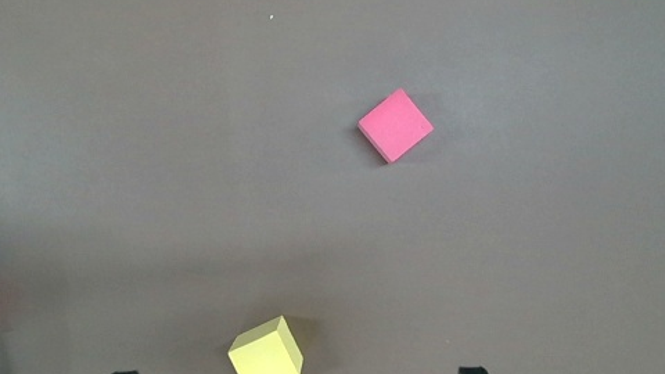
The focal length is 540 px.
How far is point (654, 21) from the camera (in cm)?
63.0
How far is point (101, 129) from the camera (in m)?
0.656
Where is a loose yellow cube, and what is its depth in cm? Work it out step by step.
Location: (266, 356)
Opposite edges: (236, 373), (296, 342)
Span in pixels = sqrt((296 - 236)^2 + (373 - 342)^2) = 68 px
Actual span: about 7.6 cm
Distance from the camera = focal length * actual span / span in pixels = 540 * 7.6 / 68 = 60.4 cm
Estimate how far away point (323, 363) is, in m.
0.657
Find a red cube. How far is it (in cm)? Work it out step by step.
Location: (392, 125)
Opposite edges: (372, 144), (417, 107)
Span in pixels = sqrt((417 - 372)^2 + (144 - 107)^2) = 58 px
Actual span: about 6.4 cm
Distance from the camera = focal length * actual span / span in pixels = 540 * 6.4 / 58 = 59.6 cm
